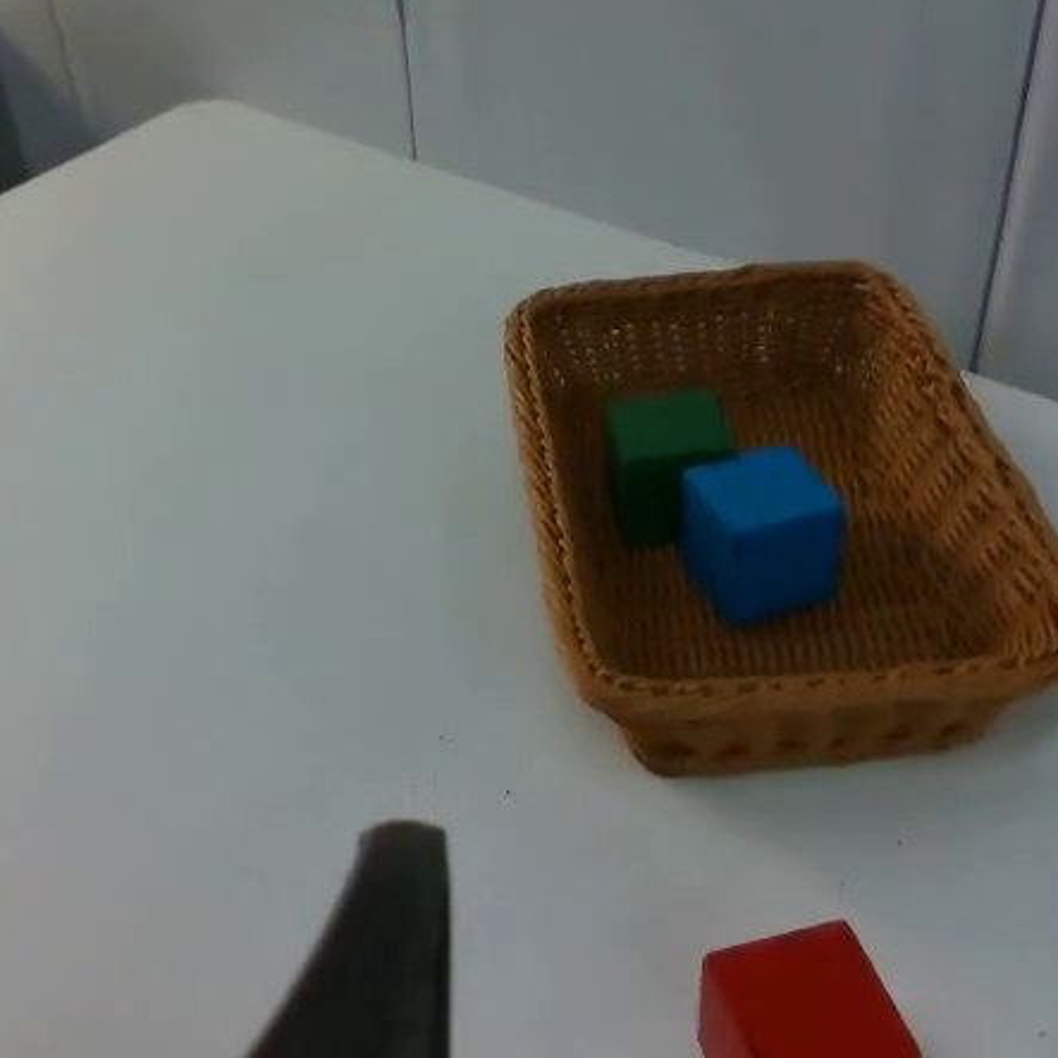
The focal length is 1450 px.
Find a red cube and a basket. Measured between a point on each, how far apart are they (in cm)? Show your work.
Red cube: at (803, 997), depth: about 44.4 cm
Basket: at (760, 710), depth: about 51.6 cm
Offset across the image: about 7.8 cm
Depth offset = 51.6 - 44.4 = 7.2 cm
Total distance = sqrt(offset across the image^2 + depth offset^2) = sqrt(7.8^2 + 7.2^2) = 10.6 cm
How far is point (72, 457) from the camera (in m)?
0.775
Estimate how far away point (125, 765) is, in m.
0.606
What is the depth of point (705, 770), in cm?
57.0
